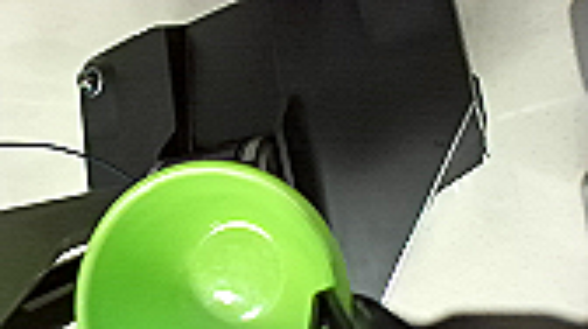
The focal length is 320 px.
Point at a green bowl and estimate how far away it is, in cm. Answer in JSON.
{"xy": [211, 253], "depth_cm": 18.3}
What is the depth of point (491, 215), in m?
0.624
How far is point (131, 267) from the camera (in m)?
0.167
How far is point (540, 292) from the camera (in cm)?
60.9
